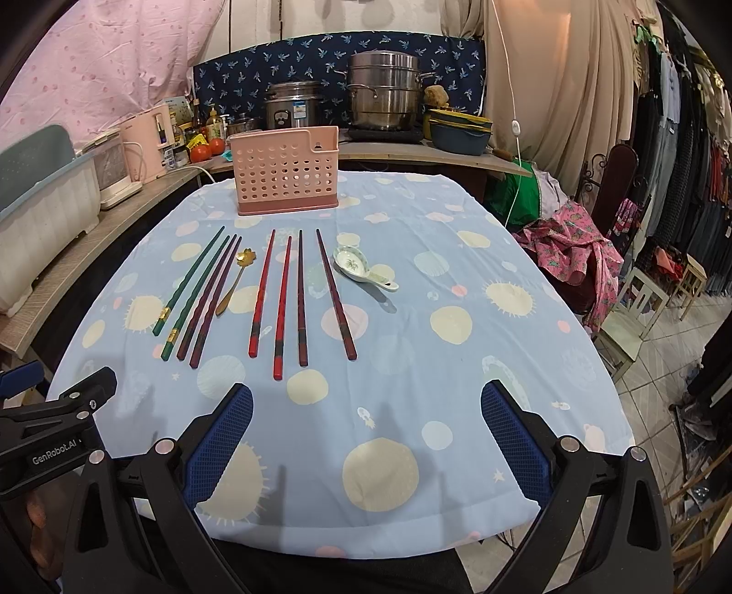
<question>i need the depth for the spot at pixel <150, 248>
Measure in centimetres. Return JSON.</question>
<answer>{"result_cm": 38.1}</answer>
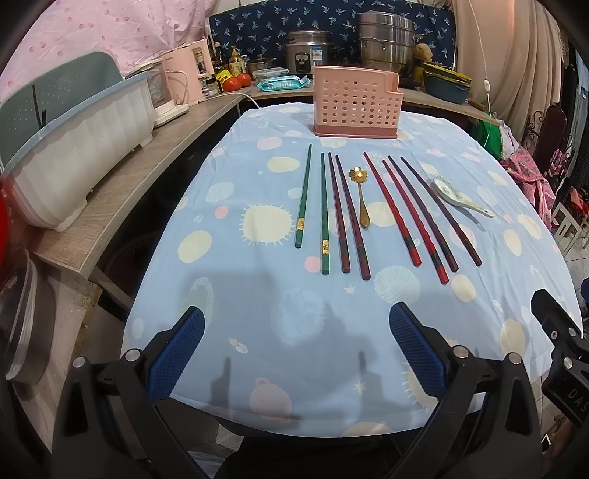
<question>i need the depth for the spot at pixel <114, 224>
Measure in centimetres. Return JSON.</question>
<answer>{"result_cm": 24.2}</answer>
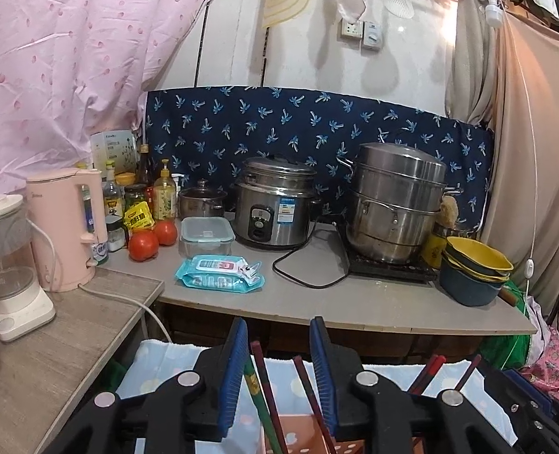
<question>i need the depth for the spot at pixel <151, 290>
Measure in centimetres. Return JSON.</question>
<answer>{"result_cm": 54.1}</answer>
